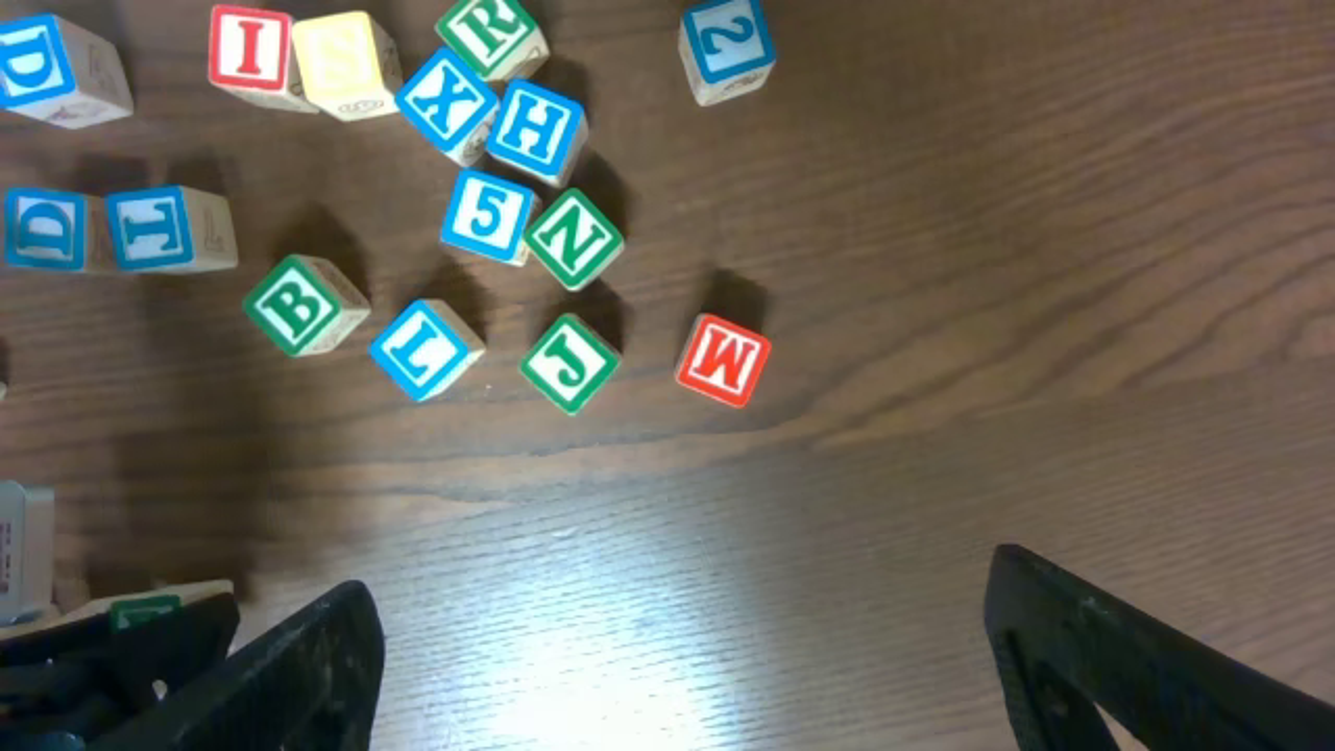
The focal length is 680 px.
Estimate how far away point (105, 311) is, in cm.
29.5
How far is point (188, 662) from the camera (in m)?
0.254
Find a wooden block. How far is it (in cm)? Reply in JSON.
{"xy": [63, 74], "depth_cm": 25.6}
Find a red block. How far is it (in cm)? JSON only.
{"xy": [724, 355], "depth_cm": 27.3}
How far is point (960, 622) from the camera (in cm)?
31.8
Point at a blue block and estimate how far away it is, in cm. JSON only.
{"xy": [493, 205], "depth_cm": 26.5}
